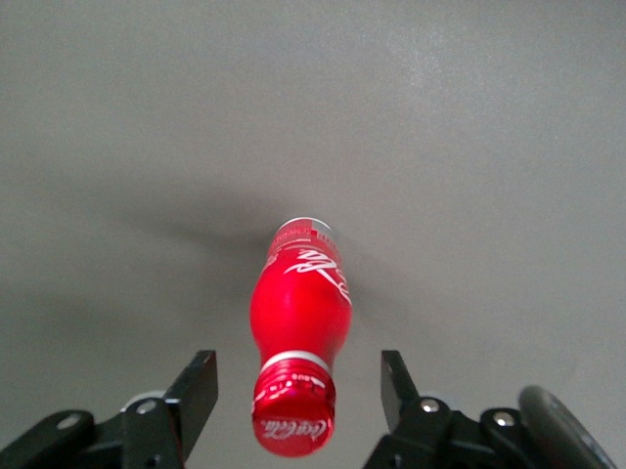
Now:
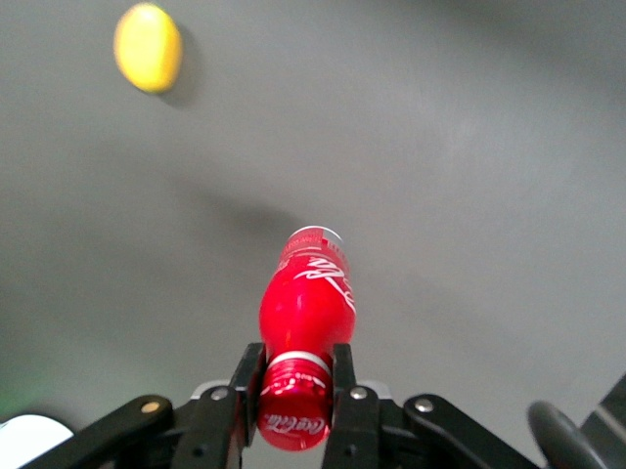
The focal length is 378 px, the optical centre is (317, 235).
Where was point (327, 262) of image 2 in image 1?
moved
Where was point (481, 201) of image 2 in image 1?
[481, 132]
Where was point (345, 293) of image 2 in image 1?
moved
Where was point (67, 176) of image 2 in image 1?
out of view
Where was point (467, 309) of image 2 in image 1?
[483, 306]
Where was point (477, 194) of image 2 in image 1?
[473, 122]
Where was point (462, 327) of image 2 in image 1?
[480, 335]
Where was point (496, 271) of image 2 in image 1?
[519, 240]
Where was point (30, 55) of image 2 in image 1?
out of view
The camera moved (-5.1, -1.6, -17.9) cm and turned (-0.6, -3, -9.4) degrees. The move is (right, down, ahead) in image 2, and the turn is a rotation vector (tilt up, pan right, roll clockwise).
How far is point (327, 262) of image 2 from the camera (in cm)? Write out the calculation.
Same point in image 1: it moved, so can't triangulate
Estimated depth ≈ 20.0 cm
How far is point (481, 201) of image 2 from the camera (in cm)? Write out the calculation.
Same point in image 1: (481, 132)
Lens distortion: small
Corrected for the turn = (481, 132) rotated by (0.6, 3, 9.4) degrees = (521, 156)
Parallax in y = 156 - 201 = -45 px
Pixels from centre = 156 - 235 = -79 px
Depth = (focal length · move down - pixels from centre · move ahead) / parallax = (378 · (-1.6) - (-79) · (-17.9)) / (-45) = (-604.8 - 1414.1) / (-45) = -2018.9 / (-45) = 44.9 cm
